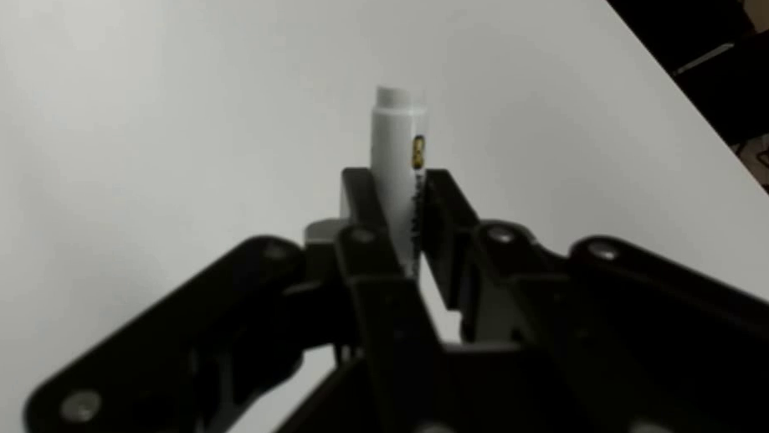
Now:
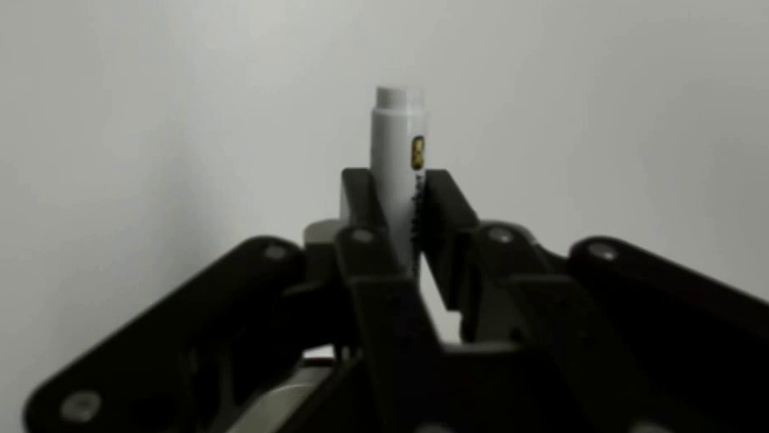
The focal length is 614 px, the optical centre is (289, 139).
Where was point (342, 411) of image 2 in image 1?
on the gripper
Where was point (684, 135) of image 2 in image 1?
[513, 181]
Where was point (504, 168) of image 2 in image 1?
hidden
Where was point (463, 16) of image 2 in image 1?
[297, 133]
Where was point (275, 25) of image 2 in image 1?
[114, 216]
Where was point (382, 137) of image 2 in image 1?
moved
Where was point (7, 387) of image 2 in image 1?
out of view
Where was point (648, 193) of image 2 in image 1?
hidden
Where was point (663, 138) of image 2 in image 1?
[498, 192]
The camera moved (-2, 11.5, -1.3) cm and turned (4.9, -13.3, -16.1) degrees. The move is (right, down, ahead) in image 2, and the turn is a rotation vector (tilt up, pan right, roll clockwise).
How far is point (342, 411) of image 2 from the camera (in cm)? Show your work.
In image 1: it moves with the camera, so can't triangulate
Depth ~ 8.4 cm
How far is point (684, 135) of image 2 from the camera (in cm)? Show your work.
In image 1: (513, 181)
Lens distortion: small
Corrected for the turn = (513, 181) rotated by (-4.9, 13.3, 16.1) degrees = (664, 333)
Disparity in y = 333 - 135 = 198 px
Pixels from centre = 333 - 139 = 194 px
Depth = (focal length * move down - pixels from centre * move ahead) / disparity = (614 * 11.5 - 194 * (-1.3)) / 198 = (7061 - (-252.2)) / 198 = 7313.2 / 198 = 36.9 cm
